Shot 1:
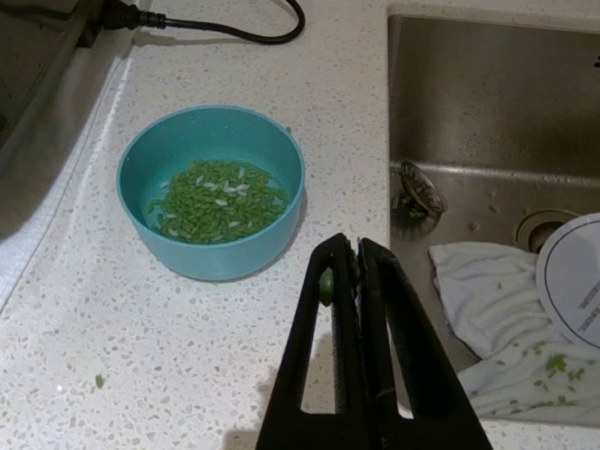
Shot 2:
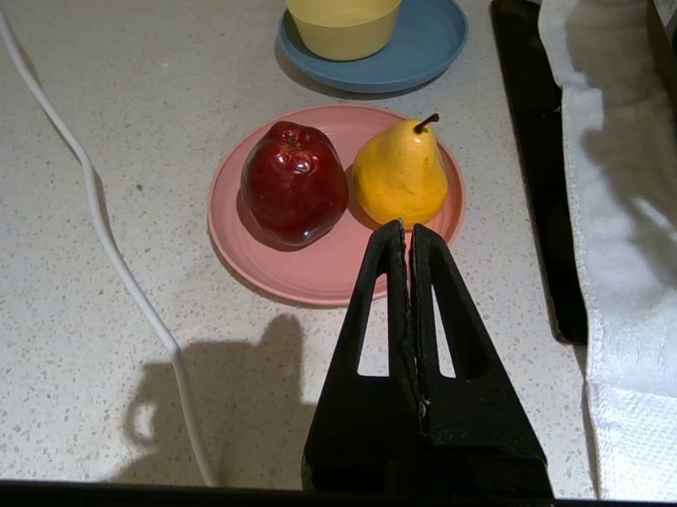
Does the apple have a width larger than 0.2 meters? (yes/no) No
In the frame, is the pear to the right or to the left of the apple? right
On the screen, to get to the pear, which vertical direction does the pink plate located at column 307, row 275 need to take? up
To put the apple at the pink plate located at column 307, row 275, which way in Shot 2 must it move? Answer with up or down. down
